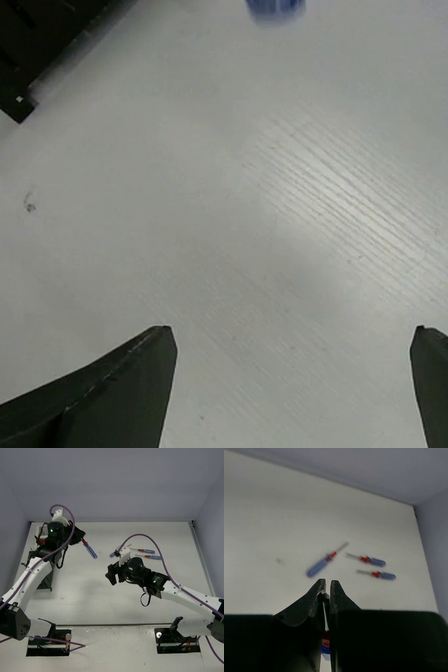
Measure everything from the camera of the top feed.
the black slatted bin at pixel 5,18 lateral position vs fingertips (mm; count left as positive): +203
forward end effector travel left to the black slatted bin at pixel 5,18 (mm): 286
